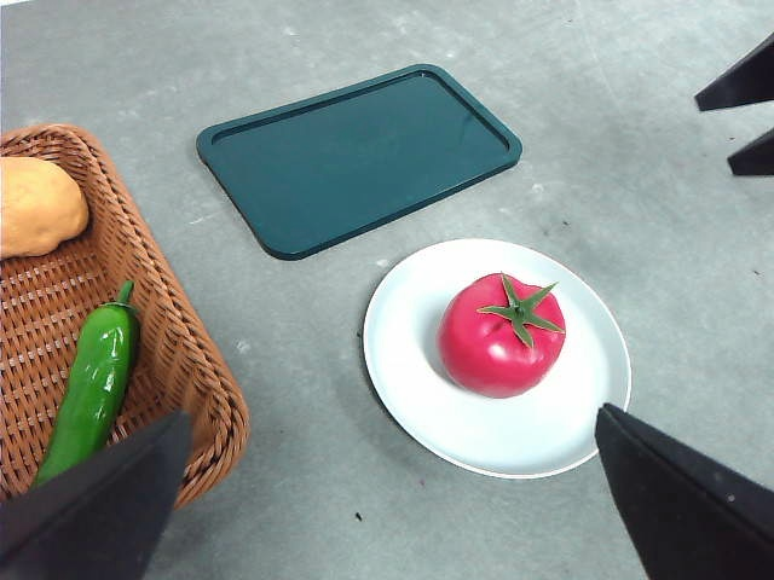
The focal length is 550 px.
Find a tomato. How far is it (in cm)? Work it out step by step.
Pixel: (503, 335)
Edges: (443, 320), (559, 353)
Size in the image = √((559 − 443)² + (353 − 320)²) = 121 px
Actual size ≈ 7.4 cm
Depth = focal length × actual size / size in the image = 550 × 7.4 / 121 = 33.6 cm
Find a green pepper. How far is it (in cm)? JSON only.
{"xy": [94, 381], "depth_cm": 30.9}
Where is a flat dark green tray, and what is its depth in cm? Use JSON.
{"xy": [356, 158], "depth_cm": 49.2}
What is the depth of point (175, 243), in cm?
41.8
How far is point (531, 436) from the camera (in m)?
0.358
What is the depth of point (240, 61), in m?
0.560
